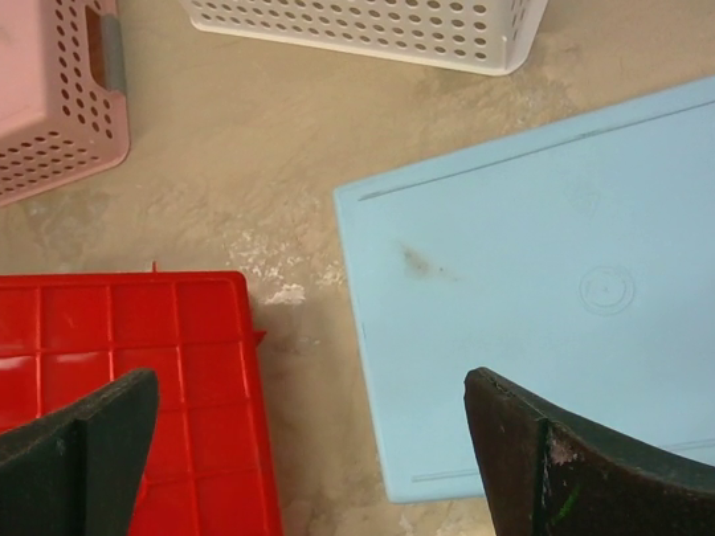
how far ahead along the gripper direction is the white basket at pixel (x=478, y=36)
Measure in cm. Just the number. -> 28.3
can u tell if the white basket is left or right of gripper -> right
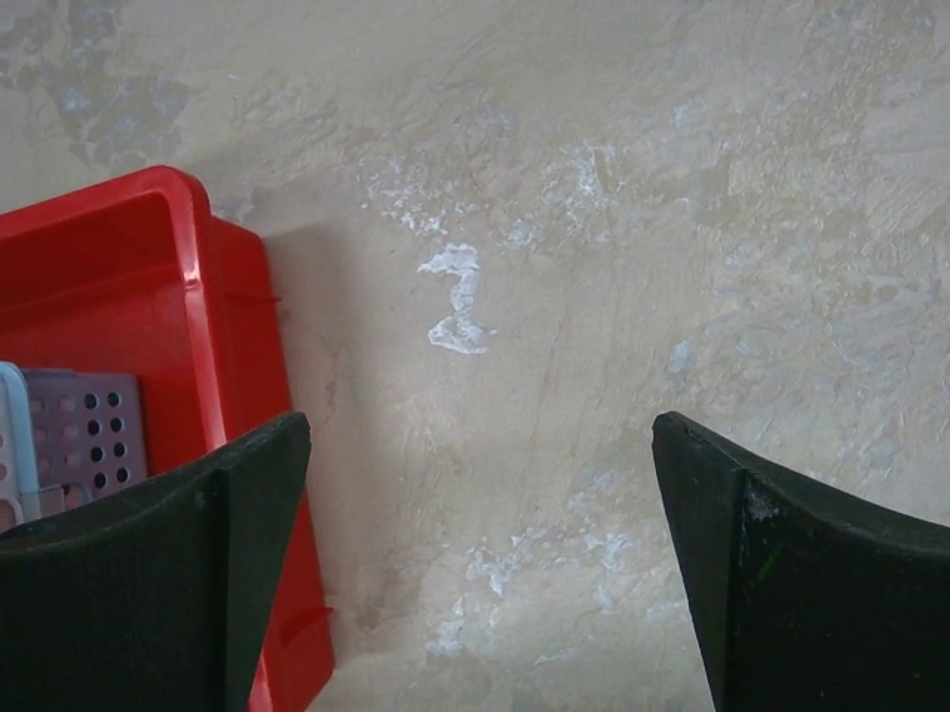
how far ahead along the gripper direction is the grey perforated basket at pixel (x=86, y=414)
Measure in cm. Just the number. -> 9.2
can u tell if the grey perforated basket is left or right of gripper -> left
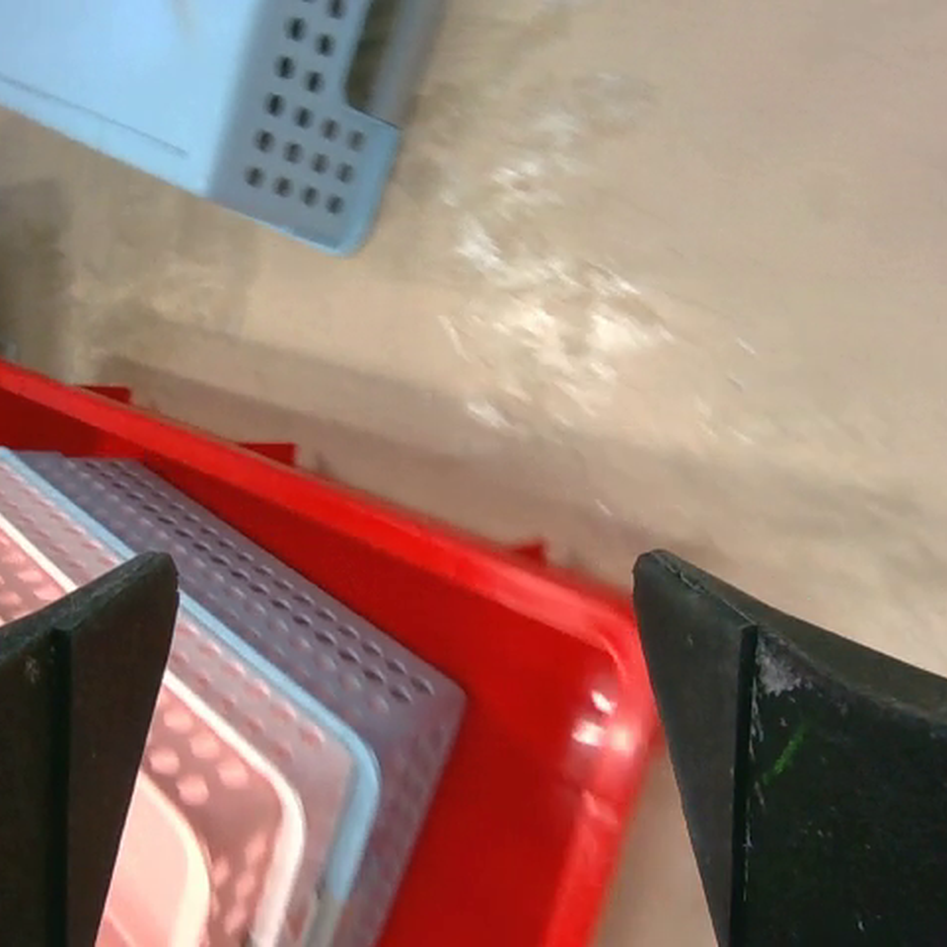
how far ahead along the gripper direction is the grey perforated basket at pixel (x=389, y=695)
Measure in cm. Just the number. -> 4.8
can u tell if the light blue basket at pixel (x=219, y=97) is left or right of gripper -> left
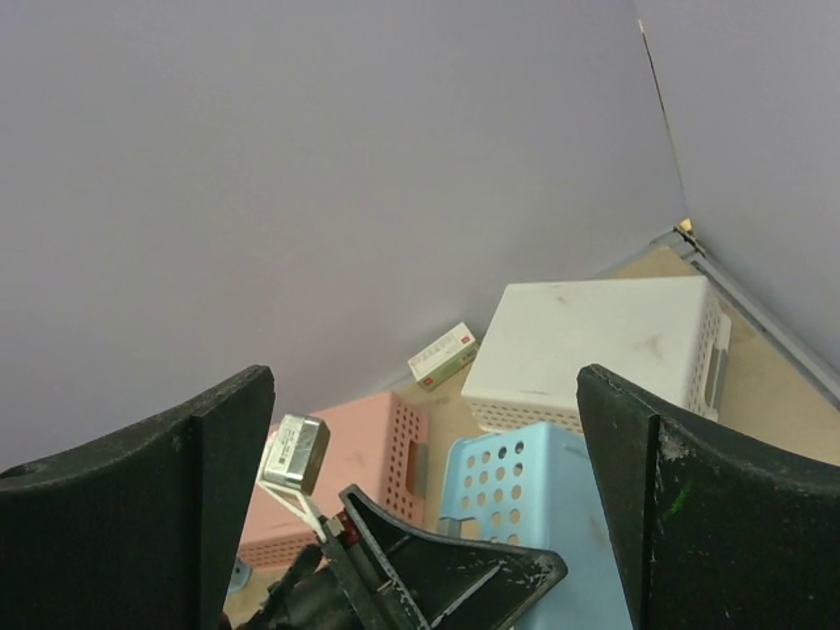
how far ahead along the gripper direction is the light blue basket at pixel (x=523, y=482)
Measure in cm. Just the number. -> 4.0
can u tell if the light blue basket at pixel (x=523, y=482) is left or right of gripper -> right
